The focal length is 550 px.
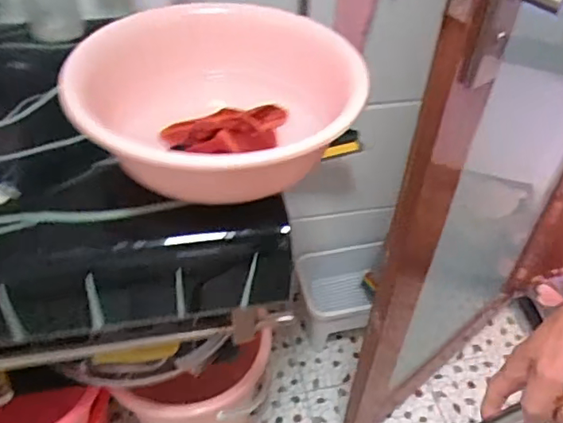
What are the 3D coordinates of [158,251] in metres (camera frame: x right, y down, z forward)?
(-0.129, 0.043, 0.586)

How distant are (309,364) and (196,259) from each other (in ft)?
2.750

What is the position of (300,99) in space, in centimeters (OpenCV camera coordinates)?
(2.5, -14.5, 72.8)

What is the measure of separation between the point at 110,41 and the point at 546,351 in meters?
0.535

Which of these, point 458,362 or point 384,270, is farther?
point 458,362

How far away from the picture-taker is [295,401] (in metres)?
1.280

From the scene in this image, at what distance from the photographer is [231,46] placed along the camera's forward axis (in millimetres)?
722

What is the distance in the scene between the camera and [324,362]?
136.5 centimetres

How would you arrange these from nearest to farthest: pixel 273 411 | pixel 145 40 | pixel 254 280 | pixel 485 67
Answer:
pixel 485 67 < pixel 254 280 < pixel 145 40 < pixel 273 411

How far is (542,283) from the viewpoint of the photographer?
1472mm

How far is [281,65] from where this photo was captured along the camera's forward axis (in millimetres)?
724

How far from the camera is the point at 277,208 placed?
0.610 metres

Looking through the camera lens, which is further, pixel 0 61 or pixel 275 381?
pixel 275 381

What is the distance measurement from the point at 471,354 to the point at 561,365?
1047 mm

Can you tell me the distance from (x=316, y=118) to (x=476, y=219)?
108.9 centimetres

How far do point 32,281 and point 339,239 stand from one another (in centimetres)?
88.1

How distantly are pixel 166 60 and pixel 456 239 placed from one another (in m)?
1.080

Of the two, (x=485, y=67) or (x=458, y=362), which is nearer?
(x=485, y=67)

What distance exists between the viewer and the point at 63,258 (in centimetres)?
56.1

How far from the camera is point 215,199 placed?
22.74 inches

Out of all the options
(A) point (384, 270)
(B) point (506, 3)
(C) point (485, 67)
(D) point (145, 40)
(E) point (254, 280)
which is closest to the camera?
(B) point (506, 3)

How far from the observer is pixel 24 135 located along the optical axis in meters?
0.804

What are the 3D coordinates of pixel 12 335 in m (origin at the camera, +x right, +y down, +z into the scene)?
(-0.283, 0.131, 0.582)
